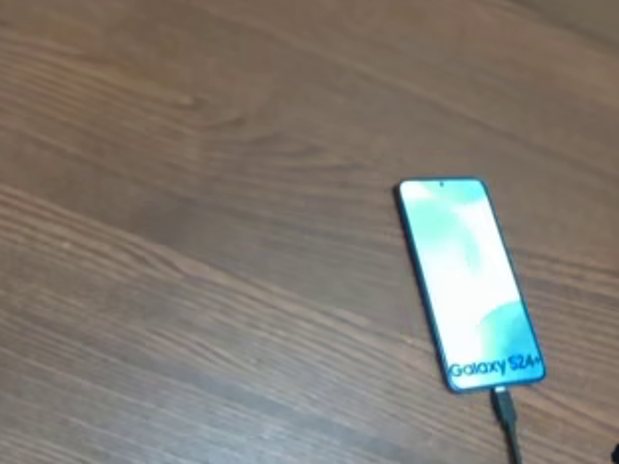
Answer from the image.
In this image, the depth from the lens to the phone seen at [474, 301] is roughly 45.2 cm.
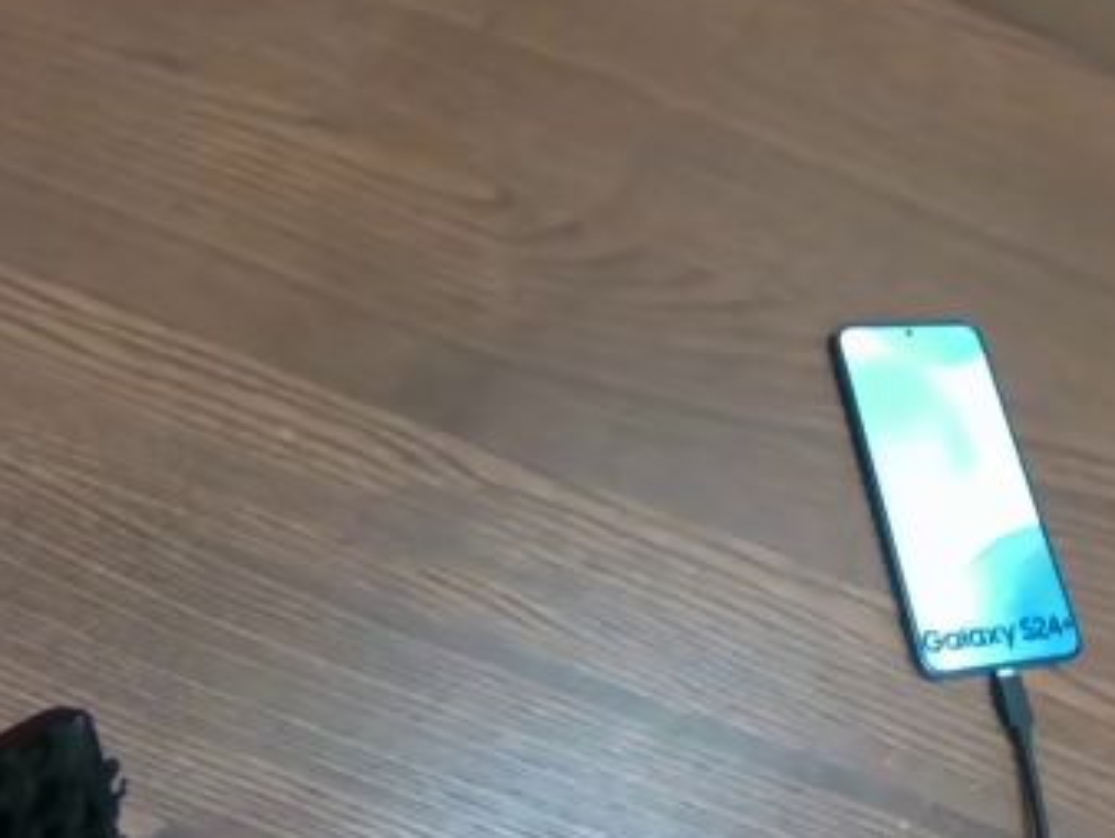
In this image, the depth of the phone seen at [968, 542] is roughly 45.0 cm.
